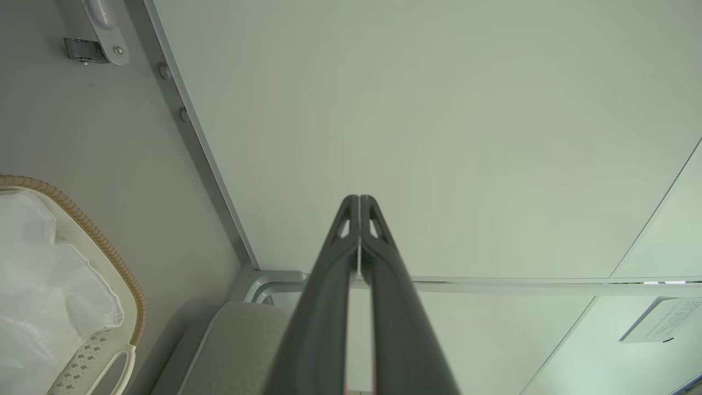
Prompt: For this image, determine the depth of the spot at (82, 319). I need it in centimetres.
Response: 36.6 centimetres

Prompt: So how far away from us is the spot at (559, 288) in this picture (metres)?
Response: 0.804 metres

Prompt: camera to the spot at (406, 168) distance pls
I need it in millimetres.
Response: 644 millimetres

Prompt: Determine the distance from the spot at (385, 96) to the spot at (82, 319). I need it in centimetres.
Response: 63.4 centimetres

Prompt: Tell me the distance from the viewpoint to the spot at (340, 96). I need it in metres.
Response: 0.565 metres

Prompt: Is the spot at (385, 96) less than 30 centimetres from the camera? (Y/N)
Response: N

